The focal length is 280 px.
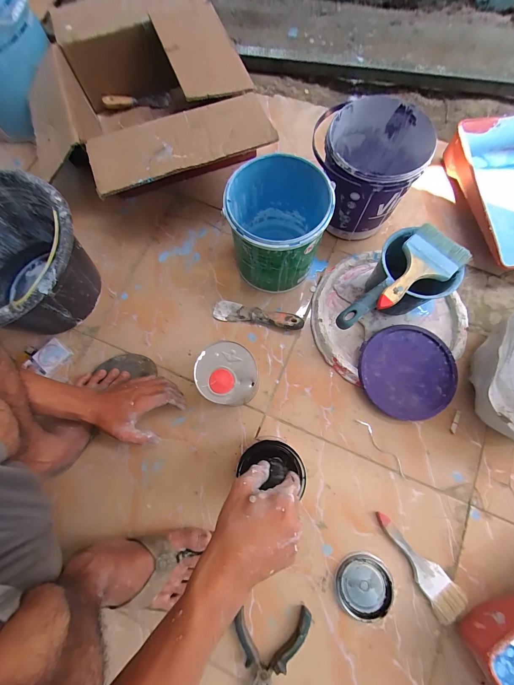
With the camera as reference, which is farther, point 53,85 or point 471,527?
point 53,85

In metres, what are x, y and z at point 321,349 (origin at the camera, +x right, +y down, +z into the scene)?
(0.135, 0.014, 0.579)

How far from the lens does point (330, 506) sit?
0.51m

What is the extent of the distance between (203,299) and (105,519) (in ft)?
1.51

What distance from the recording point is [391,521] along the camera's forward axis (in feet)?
1.64

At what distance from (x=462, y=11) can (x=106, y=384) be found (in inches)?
52.99

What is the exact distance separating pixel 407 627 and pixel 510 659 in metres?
0.16

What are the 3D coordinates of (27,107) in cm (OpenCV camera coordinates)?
(-58.5, -59.9, 70.9)

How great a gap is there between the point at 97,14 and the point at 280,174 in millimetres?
734

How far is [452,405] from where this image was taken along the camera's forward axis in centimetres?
54.1

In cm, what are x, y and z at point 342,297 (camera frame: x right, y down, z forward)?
(18.4, -9.7, 59.8)

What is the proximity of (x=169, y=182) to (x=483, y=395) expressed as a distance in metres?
0.83

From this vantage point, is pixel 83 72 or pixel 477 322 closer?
pixel 477 322

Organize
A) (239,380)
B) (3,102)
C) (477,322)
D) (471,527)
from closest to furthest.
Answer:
(239,380), (471,527), (477,322), (3,102)

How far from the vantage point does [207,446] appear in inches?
21.50

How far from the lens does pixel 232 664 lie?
0.46m

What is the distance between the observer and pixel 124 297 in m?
0.64

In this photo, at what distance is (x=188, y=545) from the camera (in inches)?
18.54

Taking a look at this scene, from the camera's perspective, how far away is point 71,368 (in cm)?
59.5

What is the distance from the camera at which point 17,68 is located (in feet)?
2.17

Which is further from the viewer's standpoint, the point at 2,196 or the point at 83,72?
the point at 83,72

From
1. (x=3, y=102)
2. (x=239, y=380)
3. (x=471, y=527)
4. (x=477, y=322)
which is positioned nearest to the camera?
(x=239, y=380)

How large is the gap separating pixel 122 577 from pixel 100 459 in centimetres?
20.3
